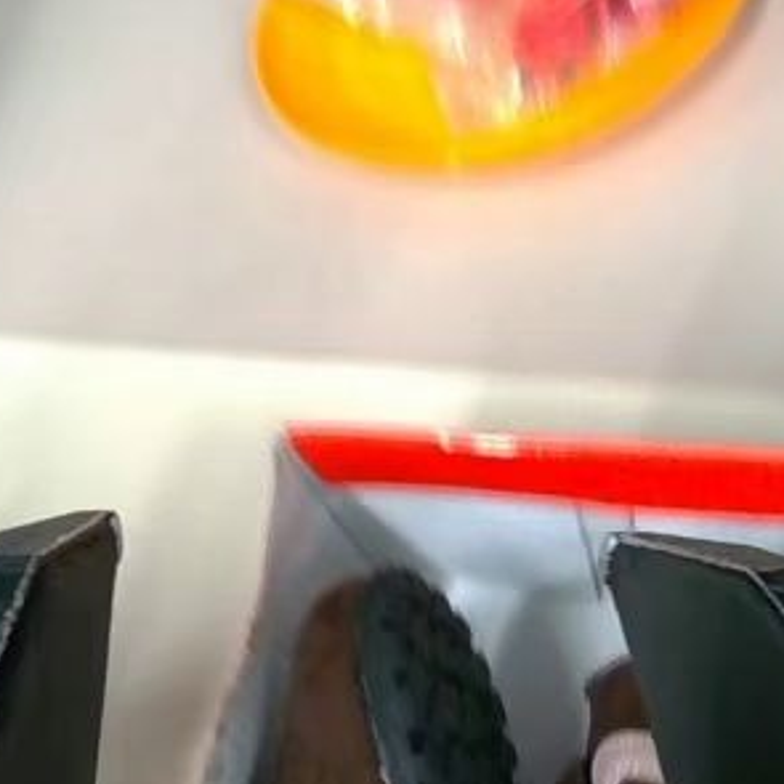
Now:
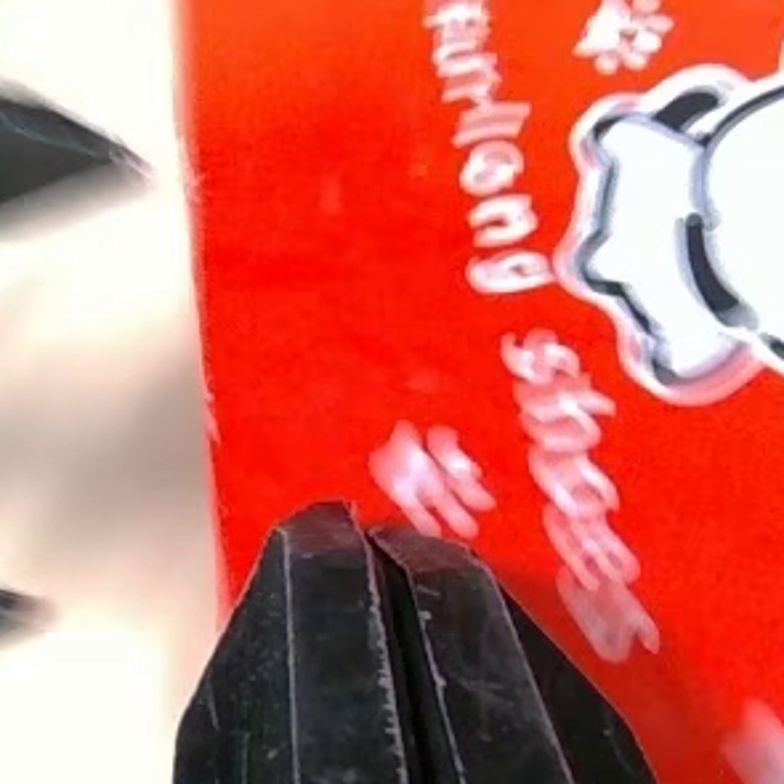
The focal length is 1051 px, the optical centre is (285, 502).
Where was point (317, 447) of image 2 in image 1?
out of view
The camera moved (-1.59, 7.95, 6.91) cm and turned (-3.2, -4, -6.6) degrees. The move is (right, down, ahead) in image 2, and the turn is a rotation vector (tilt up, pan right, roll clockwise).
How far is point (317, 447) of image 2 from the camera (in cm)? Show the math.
In image 1: out of view, so can't triangulate
Depth ≈ 13.1 cm
